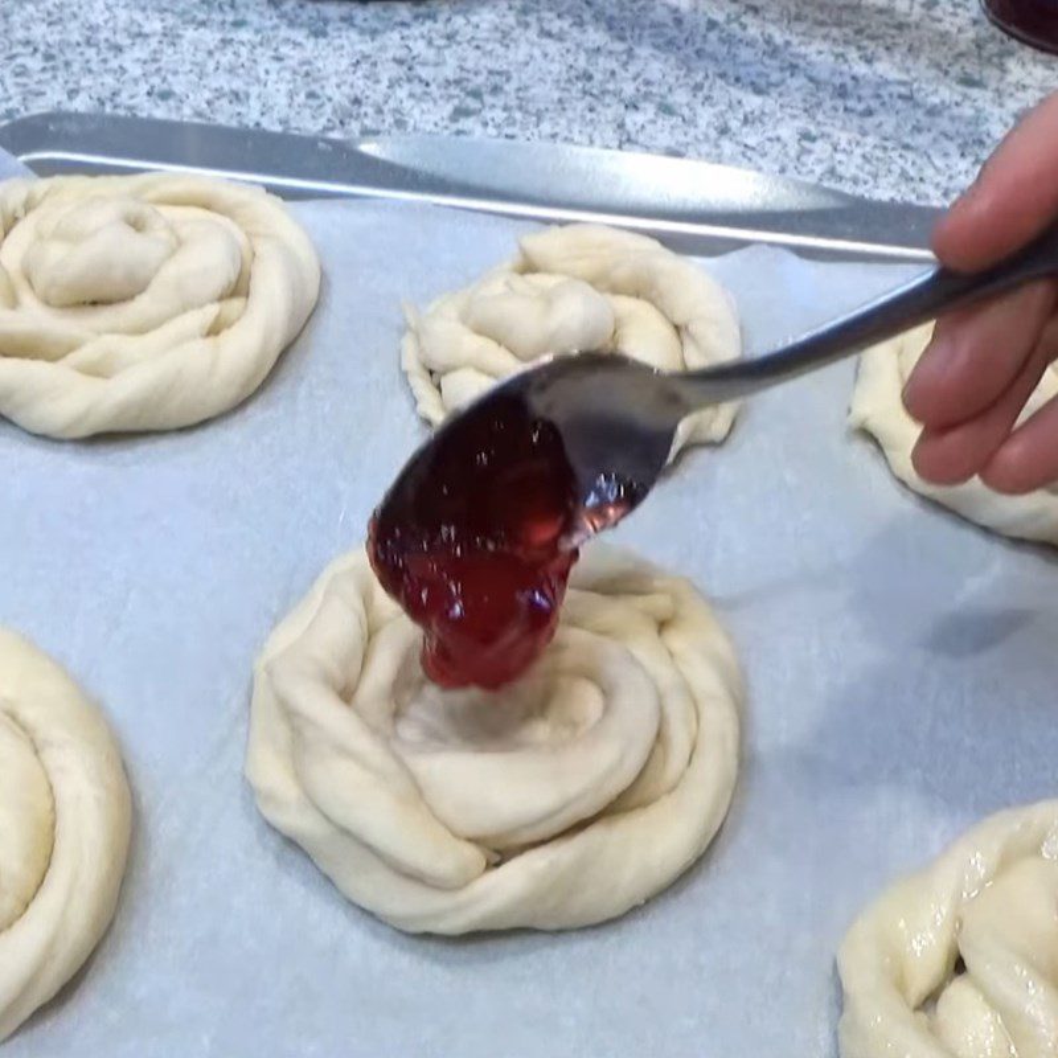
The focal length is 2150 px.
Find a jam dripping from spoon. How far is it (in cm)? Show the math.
Location: (482, 545)
Endpoints: (460, 685), (500, 402)
Size in the image = sqrt((500 - 460)^2 + (685 - 402)^2) = 286 px
Physical size: about 5.5 cm
Depth = focal length * physical size / size in the image = 2150 * 5.5 / 286 = 41.3 cm
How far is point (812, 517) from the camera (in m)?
0.50
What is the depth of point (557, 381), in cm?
41.1
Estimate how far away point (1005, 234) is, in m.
0.38
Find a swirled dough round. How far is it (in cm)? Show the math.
Location: (501, 759)
Endpoints: (247, 763), (735, 743)
Size in the image = sqrt((735 - 247)^2 + (763 - 743)^2) = 488 px
Physical size: about 9.7 cm
Depth = focal length * physical size / size in the image = 2150 * 9.7 / 488 = 42.7 cm
